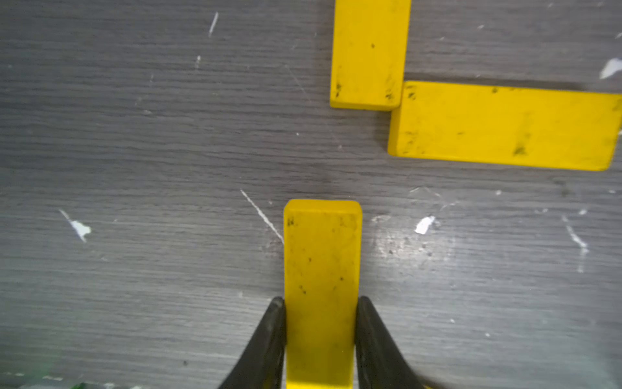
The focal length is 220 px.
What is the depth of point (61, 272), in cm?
12.3
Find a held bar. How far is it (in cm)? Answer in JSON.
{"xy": [321, 256], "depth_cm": 7.8}
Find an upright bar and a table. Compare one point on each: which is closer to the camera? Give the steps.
Upright bar: pixel (369, 53), depth: about 8.5 cm
Table: pixel (134, 169), depth: about 11.2 cm
Comparison: 8.5 < 11.2
Answer: upright bar
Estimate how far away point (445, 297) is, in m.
0.117
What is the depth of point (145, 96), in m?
0.105
